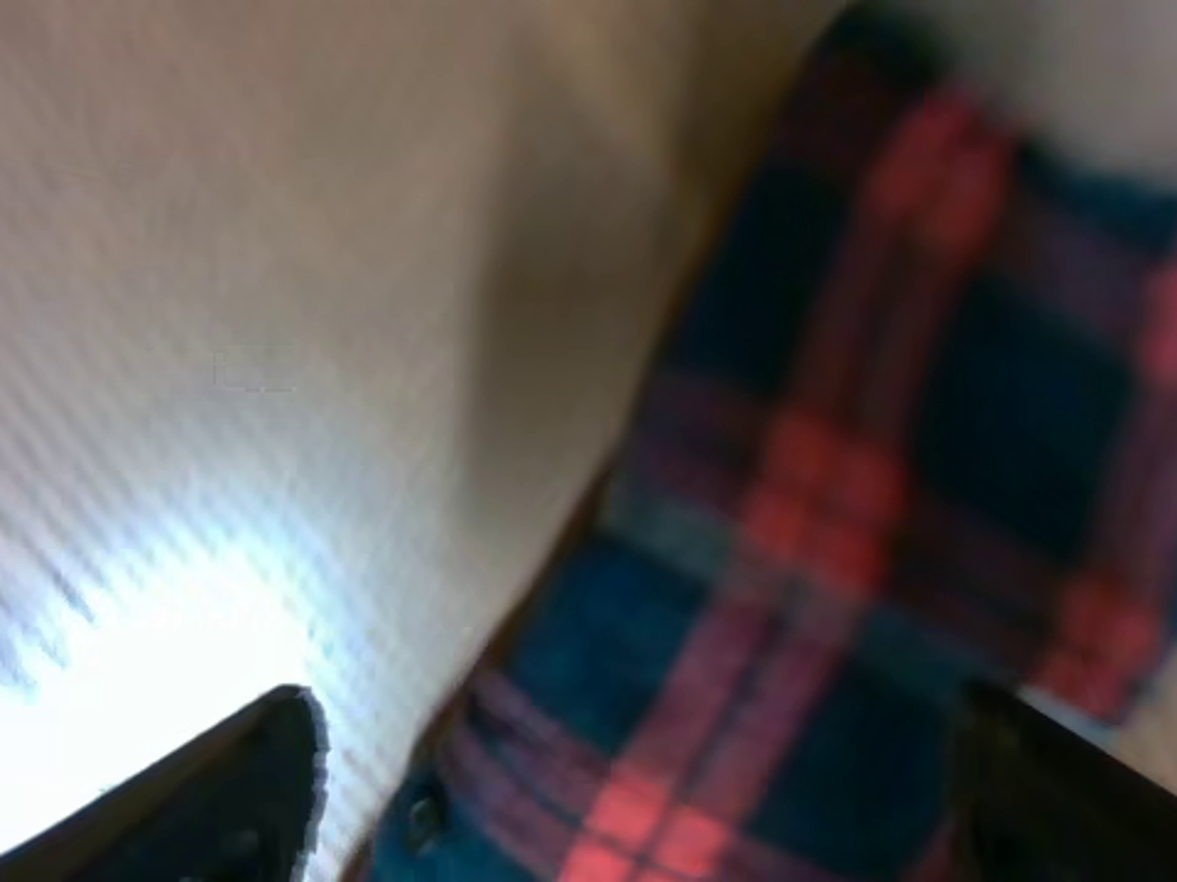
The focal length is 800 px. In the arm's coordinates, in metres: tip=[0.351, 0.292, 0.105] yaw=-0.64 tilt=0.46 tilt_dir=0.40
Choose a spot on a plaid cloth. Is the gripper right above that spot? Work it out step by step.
Plaid cloth: at (962, 417)
Spot straight below the gripper: (503, 544)
Offset right in the image ~ 0.100 m
Offset up in the image ~ 0.035 m
Image right, in the arm's axes = (cos(yaw), sin(yaw)) = (cos(-0.64), sin(-0.64)) = (0.802, -0.597)
Image up, in the arm's axes = (-sin(yaw), cos(yaw)) = (0.597, 0.802)
Move = offset right * image right + offset up * image up = 0.100 * (0.802, -0.597) + 0.035 * (0.597, 0.802) = (0.101, -0.032) m
Target = tip + move = (0.351, 0.292) + (0.101, -0.032) = (0.452, 0.260) m
Distance to move = sqrt(0.101**2 + (-0.032)**2) = 0.106 m
Lined up (within 0.02 m)? 0.106 >= 0.02, so no
